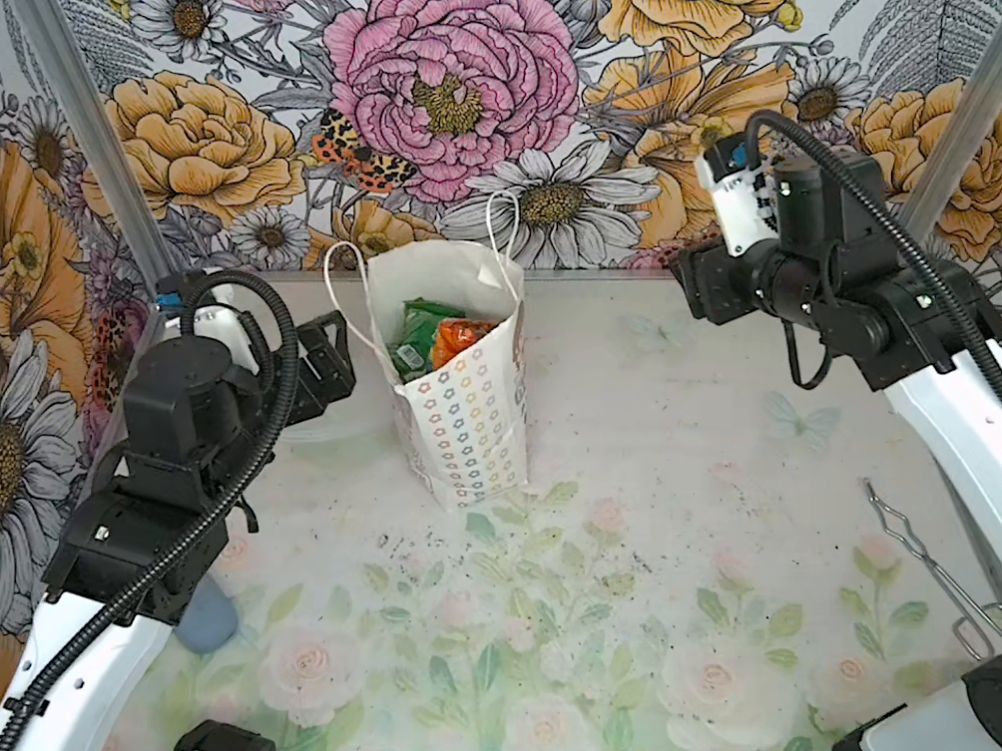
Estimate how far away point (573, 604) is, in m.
0.895
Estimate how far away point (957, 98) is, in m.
1.034
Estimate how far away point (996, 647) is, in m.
0.862
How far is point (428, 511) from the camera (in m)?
0.970
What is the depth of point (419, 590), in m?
0.910
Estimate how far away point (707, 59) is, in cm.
99.4
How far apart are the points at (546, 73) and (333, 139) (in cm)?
31.3
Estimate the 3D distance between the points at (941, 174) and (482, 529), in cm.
83.5
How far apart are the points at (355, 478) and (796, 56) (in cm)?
80.3
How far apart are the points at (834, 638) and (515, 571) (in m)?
0.374
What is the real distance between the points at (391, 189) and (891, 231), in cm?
83.8
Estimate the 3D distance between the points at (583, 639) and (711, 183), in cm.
53.7
